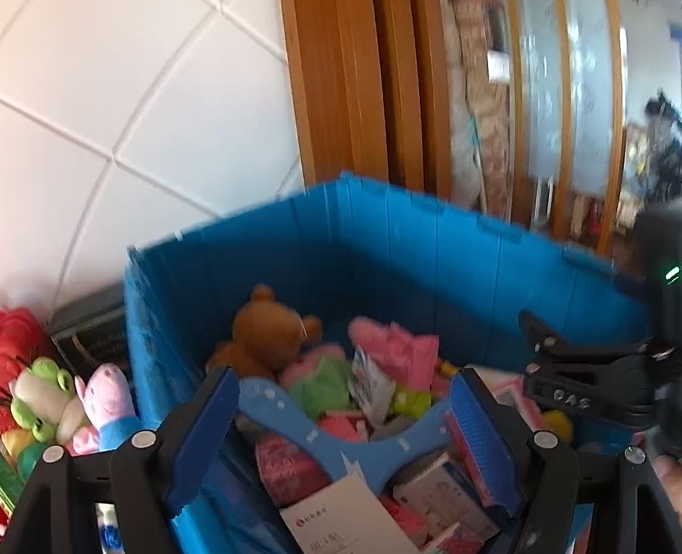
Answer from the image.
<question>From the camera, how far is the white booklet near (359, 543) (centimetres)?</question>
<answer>Roughly 20 centimetres from the viewpoint.</answer>
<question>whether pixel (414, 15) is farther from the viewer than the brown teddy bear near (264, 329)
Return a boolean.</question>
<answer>True</answer>
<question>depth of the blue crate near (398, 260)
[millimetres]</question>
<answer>Looks like 526 millimetres.</answer>
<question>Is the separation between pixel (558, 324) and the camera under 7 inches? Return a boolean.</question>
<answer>False</answer>
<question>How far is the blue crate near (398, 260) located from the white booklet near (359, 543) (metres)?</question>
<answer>About 0.40 metres, straight-line.</answer>
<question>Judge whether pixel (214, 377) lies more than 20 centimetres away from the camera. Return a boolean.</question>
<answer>False</answer>
